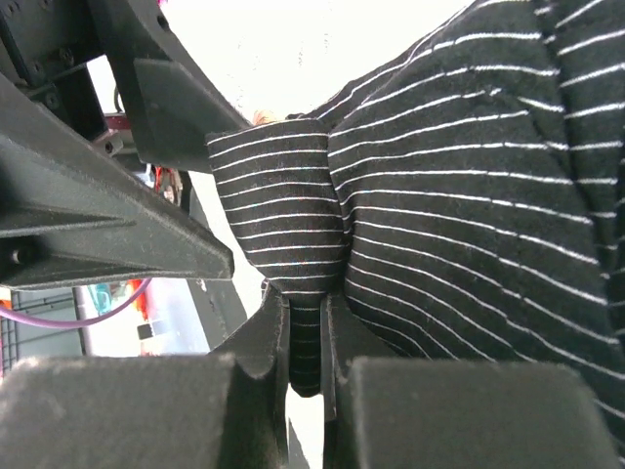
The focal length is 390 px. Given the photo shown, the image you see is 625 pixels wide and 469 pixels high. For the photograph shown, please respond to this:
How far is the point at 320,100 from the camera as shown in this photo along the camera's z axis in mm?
148

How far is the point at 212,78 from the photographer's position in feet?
0.80

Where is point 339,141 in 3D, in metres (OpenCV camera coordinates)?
(0.008, -0.030, 0.117)

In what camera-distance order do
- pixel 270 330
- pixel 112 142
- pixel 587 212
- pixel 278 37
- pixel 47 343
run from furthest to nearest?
pixel 47 343 > pixel 112 142 > pixel 278 37 > pixel 270 330 > pixel 587 212

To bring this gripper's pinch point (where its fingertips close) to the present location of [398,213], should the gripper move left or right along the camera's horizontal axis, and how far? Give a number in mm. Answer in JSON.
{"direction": "right", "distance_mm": 25}

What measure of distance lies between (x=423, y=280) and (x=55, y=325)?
37.6 centimetres

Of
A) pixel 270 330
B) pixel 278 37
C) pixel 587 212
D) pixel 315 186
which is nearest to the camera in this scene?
pixel 587 212

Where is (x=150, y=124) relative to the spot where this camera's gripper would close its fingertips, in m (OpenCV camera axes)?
(-0.075, -0.073, 0.031)

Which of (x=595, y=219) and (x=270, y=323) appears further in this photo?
(x=270, y=323)

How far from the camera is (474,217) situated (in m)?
0.09

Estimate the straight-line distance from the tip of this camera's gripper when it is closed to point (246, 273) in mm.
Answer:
105

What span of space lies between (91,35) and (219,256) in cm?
11.3

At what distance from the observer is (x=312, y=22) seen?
0.14 meters

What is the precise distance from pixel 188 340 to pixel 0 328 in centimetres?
207.8

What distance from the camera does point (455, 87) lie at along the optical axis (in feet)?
0.30

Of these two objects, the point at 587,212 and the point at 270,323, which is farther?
the point at 270,323

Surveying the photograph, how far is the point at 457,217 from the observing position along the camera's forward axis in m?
0.09

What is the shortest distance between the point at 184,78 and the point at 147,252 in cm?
7.8

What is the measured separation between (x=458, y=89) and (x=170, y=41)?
0.419 ft

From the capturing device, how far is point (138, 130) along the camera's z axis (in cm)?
18.5

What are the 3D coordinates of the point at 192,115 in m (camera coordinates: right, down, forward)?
(-0.054, -0.055, 0.172)

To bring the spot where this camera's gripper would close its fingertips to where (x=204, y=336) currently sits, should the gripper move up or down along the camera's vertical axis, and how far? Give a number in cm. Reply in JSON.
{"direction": "down", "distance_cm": 7.6}

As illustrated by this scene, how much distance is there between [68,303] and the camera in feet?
6.86

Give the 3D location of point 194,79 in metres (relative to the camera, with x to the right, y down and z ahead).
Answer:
(-0.050, -0.068, 0.162)

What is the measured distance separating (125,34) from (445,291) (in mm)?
158

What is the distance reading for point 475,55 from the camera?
0.09 metres

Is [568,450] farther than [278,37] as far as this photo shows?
No
